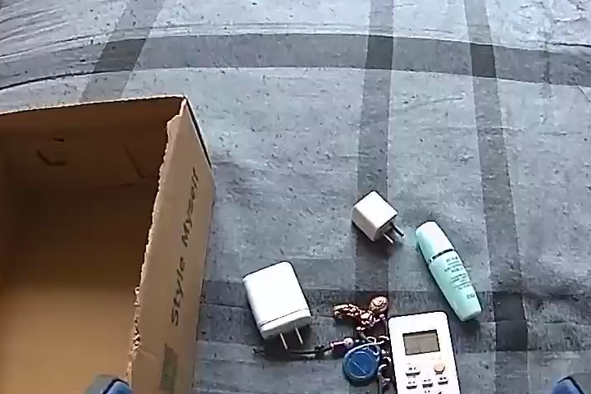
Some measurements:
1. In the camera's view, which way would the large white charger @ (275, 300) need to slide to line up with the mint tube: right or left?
Right.
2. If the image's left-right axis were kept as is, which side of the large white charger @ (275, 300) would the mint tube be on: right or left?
Right.
